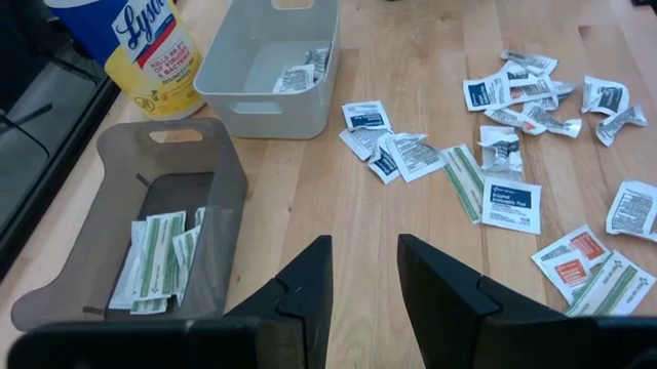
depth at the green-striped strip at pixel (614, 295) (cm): 26
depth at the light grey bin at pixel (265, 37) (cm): 48
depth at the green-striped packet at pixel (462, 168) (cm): 34
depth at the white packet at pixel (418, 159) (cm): 35
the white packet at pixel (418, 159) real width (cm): 4
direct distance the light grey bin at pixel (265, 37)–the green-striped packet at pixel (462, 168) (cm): 34
